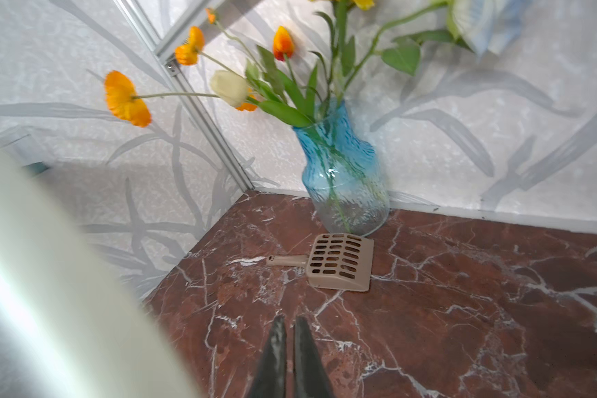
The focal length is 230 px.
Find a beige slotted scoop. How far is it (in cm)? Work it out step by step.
Location: (337, 262)
Opposite edges: (317, 287), (322, 234)
Span in pixels = sqrt((322 - 317)^2 + (287 - 234)^2) = 53 px
Physical span ≈ 8.2 cm
Distance from the camera = focal length * physical span / span in pixels = 230 * 8.2 / 53 = 35.6 cm
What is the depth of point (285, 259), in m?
0.424
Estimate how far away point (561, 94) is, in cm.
23.1
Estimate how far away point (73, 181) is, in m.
0.485
